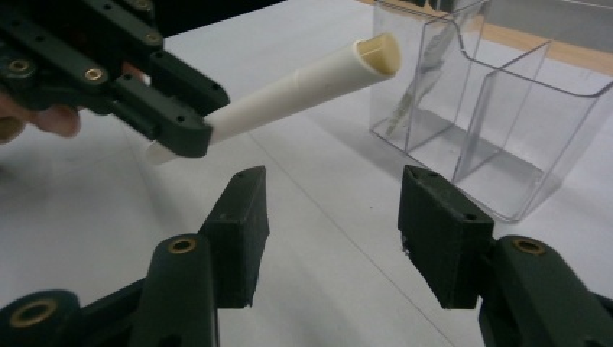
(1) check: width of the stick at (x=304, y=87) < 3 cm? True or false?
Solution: True
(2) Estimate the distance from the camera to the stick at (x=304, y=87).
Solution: 10.4 cm
